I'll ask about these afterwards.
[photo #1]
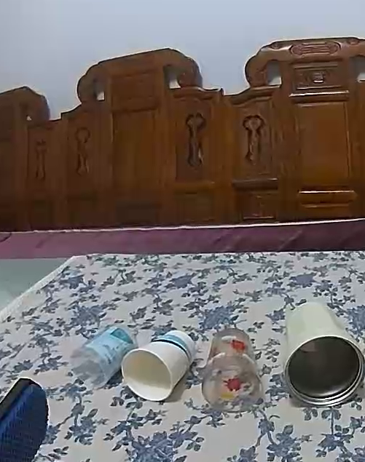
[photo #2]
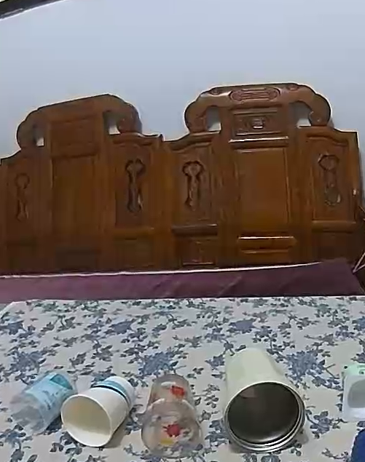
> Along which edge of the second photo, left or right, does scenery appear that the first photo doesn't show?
right
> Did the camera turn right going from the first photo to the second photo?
yes
